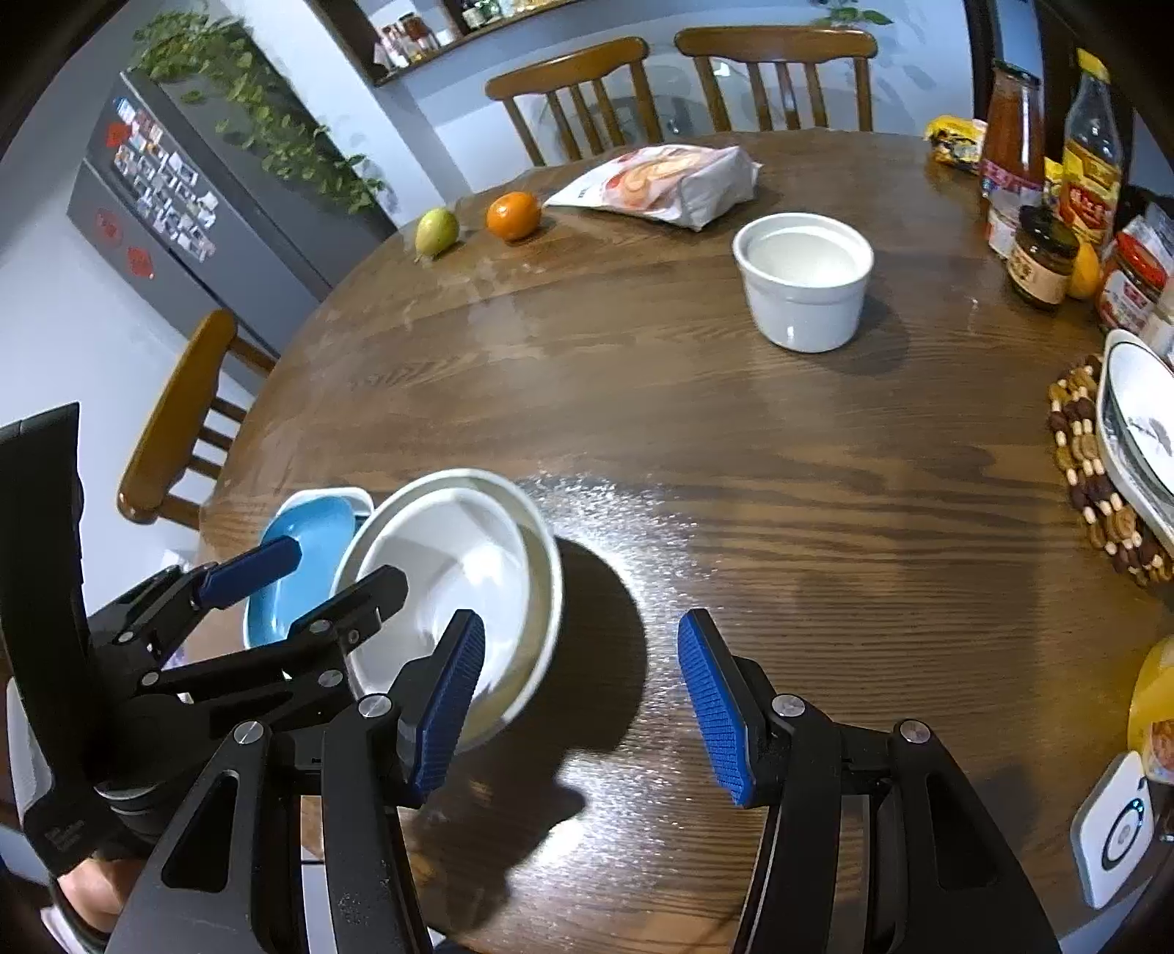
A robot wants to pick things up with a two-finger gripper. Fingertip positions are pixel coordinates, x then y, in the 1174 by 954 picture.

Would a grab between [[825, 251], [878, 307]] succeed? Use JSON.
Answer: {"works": false, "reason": "finger_hits_object"}

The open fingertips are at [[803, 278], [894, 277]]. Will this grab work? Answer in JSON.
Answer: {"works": true}

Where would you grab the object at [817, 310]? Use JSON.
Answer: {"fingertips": [[734, 305], [878, 311]]}

